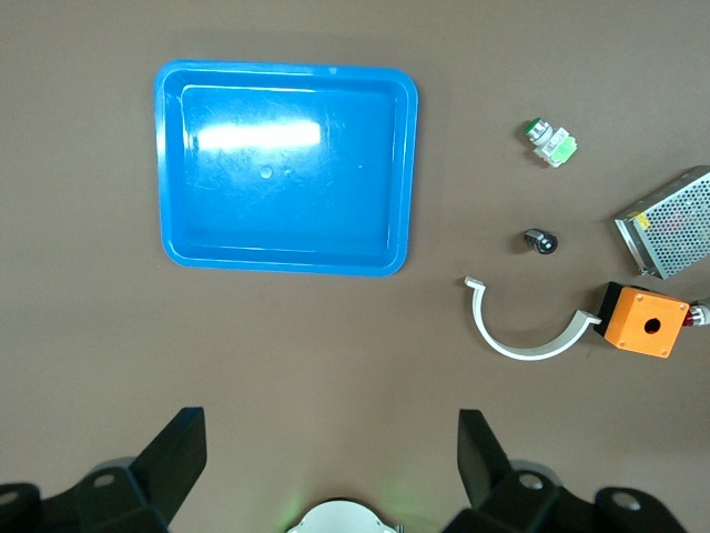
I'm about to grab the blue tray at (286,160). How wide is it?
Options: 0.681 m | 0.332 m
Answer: 0.332 m
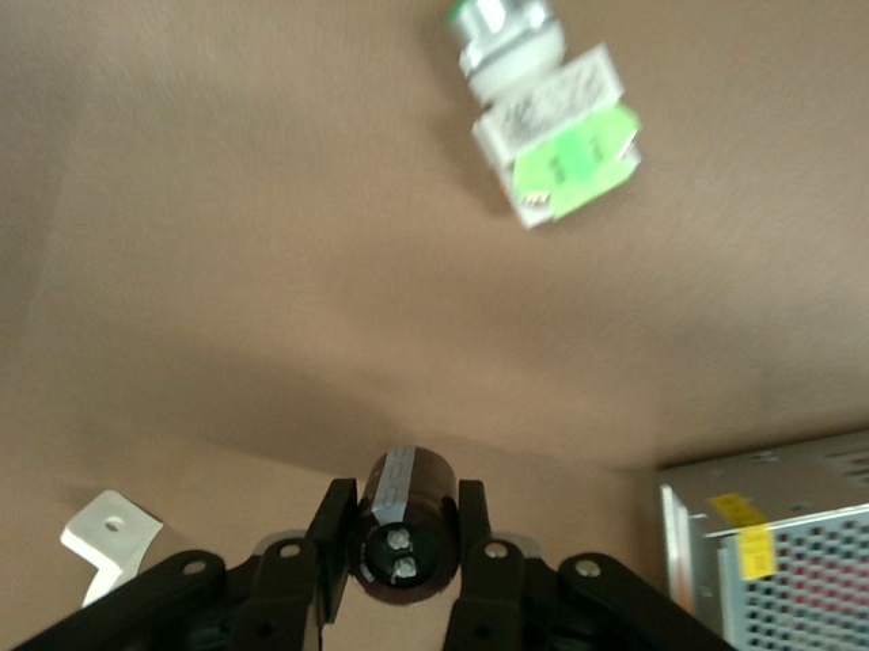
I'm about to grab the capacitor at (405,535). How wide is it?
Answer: 0.026 m
